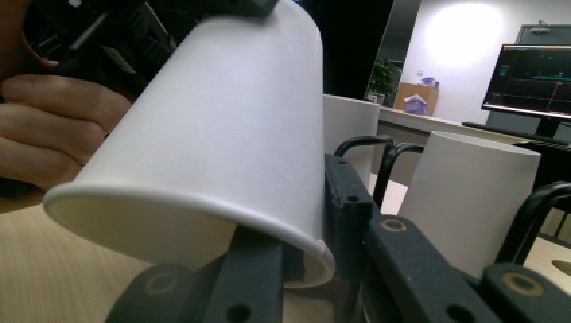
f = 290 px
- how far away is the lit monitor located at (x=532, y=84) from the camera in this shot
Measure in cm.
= 166.7
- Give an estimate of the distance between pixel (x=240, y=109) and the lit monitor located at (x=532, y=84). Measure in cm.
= 219.1
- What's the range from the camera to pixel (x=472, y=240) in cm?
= 14.8
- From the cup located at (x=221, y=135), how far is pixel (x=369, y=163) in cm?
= 18.7
